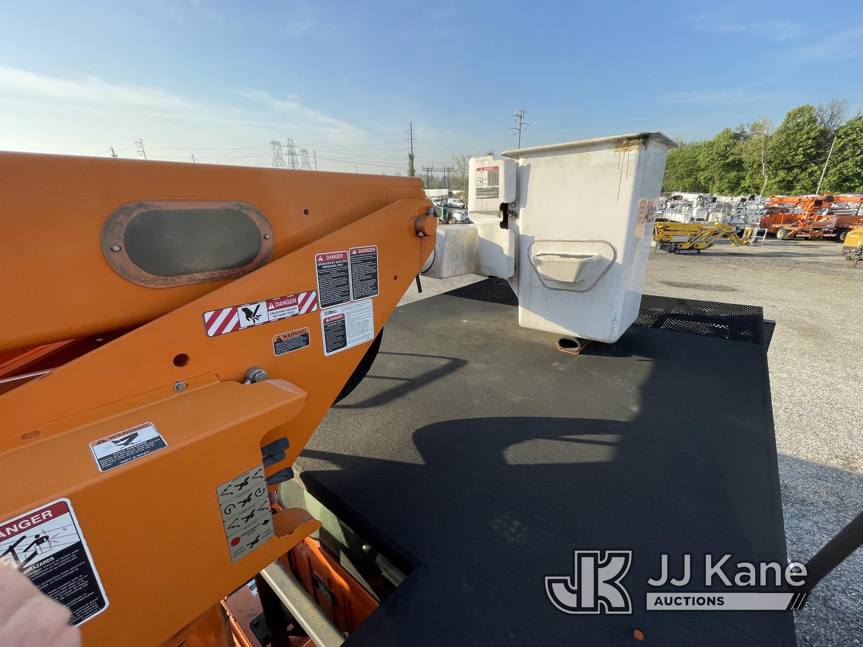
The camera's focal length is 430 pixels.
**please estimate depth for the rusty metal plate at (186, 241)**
Approximately 80.8 cm

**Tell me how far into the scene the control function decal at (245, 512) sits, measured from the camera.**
Approximately 80.2 cm

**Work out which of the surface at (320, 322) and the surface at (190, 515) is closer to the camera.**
The surface at (190, 515)

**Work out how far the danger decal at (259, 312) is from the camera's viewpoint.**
Approximately 86.9 cm

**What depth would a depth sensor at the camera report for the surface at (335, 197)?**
Approximately 98.0 cm

